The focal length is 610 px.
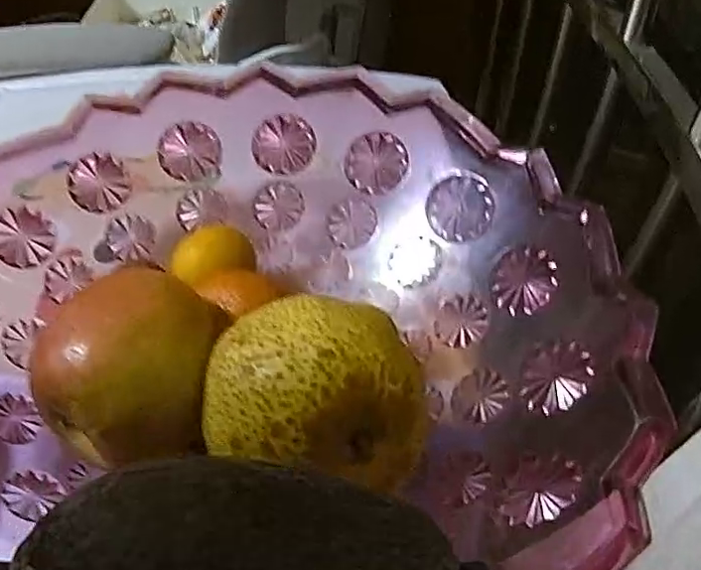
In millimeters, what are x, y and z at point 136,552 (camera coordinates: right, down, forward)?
(-31, 39, 78)

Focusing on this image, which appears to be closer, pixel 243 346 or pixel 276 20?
pixel 243 346

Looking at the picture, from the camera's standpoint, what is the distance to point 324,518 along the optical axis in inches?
3.64

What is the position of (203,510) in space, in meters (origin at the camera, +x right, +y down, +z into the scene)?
(-0.022, 0.034, 0.086)

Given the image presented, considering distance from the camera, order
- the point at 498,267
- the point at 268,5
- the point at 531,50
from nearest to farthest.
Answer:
the point at 498,267 < the point at 268,5 < the point at 531,50

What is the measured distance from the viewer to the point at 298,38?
0.540 metres

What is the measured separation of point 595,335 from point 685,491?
0.078 m

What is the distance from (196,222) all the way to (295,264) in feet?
0.157

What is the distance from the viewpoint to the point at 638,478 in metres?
0.151

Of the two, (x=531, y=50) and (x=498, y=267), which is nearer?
(x=498, y=267)

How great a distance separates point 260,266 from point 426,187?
0.264 ft

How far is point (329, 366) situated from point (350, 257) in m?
0.113

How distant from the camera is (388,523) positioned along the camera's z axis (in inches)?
3.87

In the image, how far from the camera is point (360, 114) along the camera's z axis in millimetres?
266

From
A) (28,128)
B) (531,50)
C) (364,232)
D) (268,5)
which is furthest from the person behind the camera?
(531,50)

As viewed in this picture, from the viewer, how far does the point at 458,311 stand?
0.790 ft

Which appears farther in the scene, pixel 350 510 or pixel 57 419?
pixel 57 419

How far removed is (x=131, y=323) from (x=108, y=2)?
773mm

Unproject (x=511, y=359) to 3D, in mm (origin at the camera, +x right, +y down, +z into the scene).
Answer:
(60, 26, 217)

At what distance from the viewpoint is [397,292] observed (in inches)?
10.05

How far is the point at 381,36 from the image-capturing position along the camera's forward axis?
0.783 metres

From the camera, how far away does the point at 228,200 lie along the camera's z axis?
0.884 feet
